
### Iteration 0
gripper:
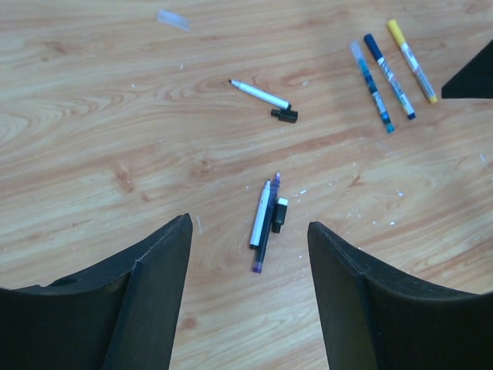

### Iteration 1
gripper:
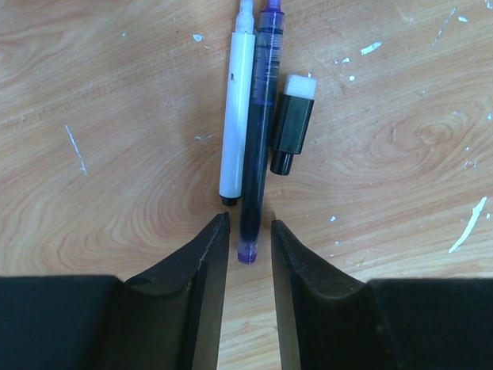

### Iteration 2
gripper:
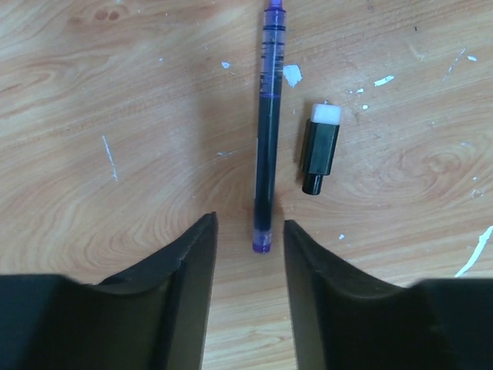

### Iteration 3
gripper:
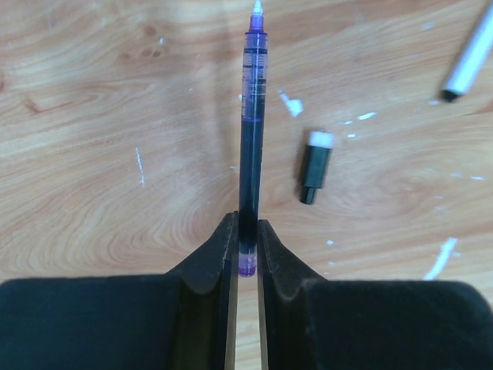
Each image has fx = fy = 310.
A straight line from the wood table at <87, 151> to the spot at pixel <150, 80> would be 0.06 meters long.
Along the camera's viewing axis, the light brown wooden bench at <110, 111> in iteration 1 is 0.13 meters out.
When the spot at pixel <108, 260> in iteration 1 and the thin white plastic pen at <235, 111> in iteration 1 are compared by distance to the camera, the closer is the thin white plastic pen at <235, 111> in iteration 1.
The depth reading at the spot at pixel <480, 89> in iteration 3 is 0.17 meters.
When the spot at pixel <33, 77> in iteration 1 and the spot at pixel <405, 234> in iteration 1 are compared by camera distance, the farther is the spot at pixel <405, 234> in iteration 1.
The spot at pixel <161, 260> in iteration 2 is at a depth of 0.09 meters.
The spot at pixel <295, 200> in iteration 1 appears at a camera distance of 0.15 meters.
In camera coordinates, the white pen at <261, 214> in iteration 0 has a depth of 0.36 meters.
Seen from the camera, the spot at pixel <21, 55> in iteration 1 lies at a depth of 0.12 meters.
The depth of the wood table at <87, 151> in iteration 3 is 0.18 meters.
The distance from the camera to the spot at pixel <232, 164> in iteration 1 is 0.13 meters.
